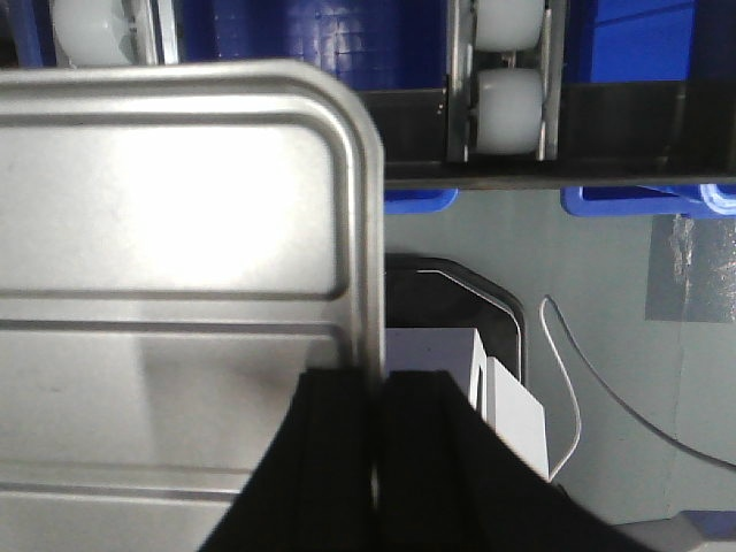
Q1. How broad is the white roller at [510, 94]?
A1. 2.3 cm

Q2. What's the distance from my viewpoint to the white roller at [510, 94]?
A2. 19.9 cm

